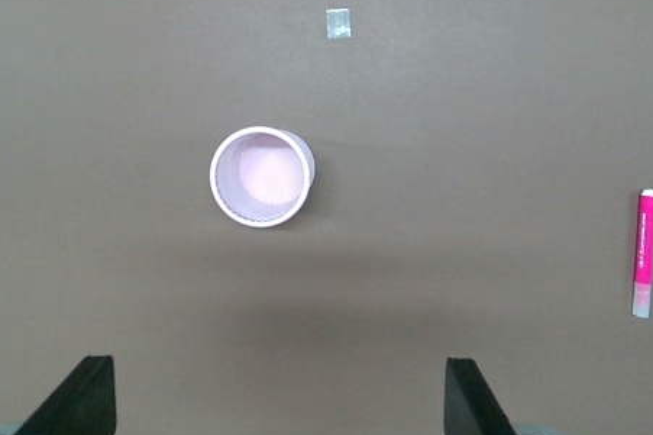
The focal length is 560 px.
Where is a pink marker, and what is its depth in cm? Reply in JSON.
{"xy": [649, 203], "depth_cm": 56.1}
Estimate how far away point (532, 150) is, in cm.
56.6
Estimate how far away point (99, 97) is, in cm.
59.1
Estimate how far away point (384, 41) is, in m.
0.565
